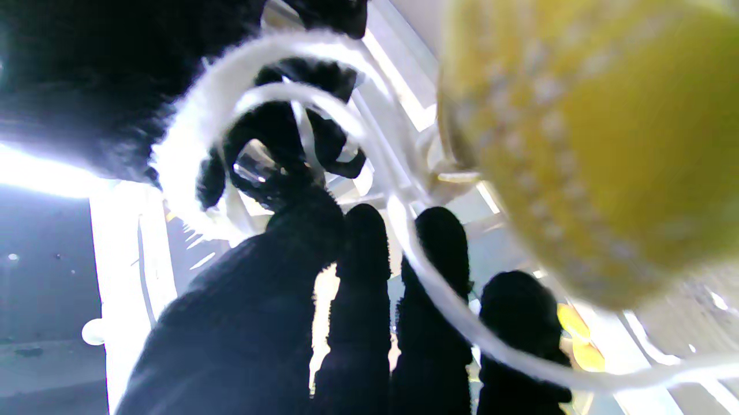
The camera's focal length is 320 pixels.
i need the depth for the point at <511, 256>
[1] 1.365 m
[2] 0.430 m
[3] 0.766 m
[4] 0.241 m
[2]
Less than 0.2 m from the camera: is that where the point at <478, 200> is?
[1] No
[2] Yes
[1]
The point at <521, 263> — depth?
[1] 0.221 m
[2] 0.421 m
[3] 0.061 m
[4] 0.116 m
[2]
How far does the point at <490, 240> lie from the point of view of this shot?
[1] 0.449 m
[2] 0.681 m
[1]
